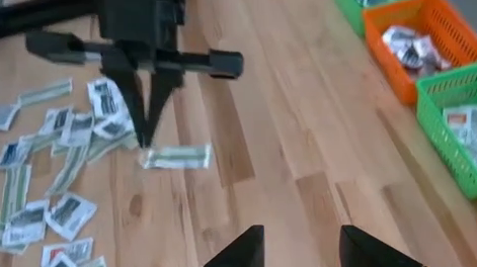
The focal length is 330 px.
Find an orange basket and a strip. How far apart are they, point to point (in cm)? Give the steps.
Orange basket: pixel (427, 14), depth: about 47.1 cm
Strip: pixel (59, 89), depth: about 52.3 cm
Difference in the image plane: about 57.5 cm
Depth difference = 52.3 - 47.1 = 5.2 cm
Straight-line distance = sqrt(difference in the image plane^2 + depth difference^2) = sqrt(57.5^2 + 5.2^2) = 57.7 cm
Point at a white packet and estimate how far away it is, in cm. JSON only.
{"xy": [72, 211], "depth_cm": 40.8}
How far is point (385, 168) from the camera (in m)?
0.395
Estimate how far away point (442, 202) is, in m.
0.366
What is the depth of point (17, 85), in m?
0.540
